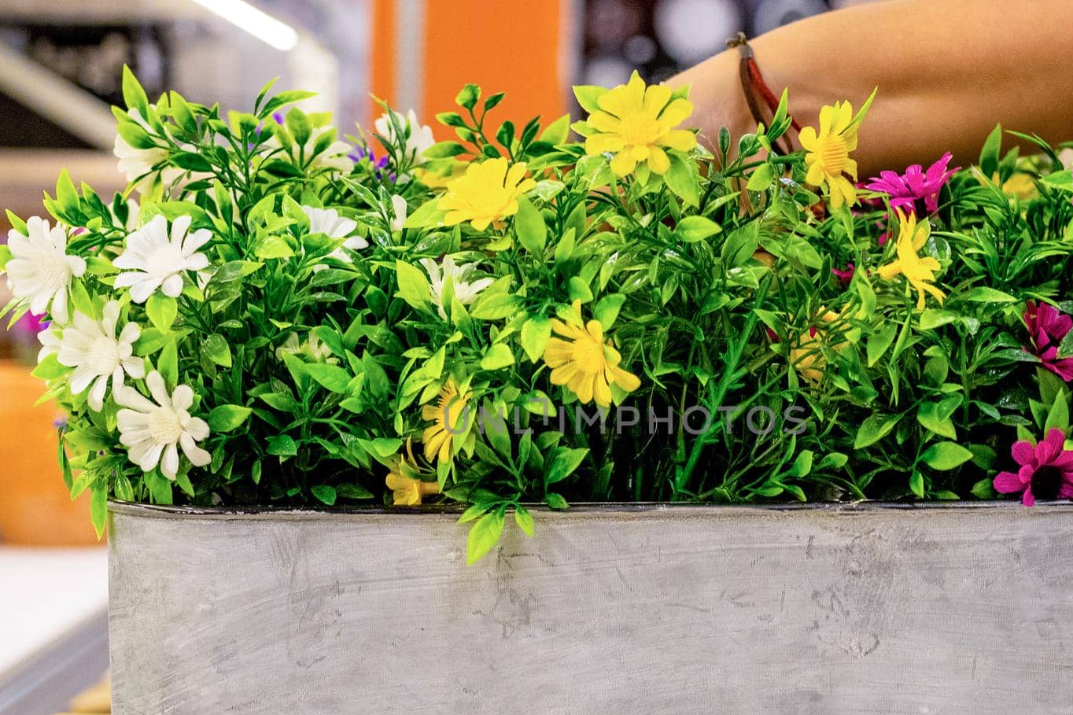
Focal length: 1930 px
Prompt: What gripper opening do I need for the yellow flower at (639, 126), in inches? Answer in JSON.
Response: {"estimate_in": 1.6}

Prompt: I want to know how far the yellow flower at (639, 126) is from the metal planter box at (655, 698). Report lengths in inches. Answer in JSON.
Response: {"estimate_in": 8.6}

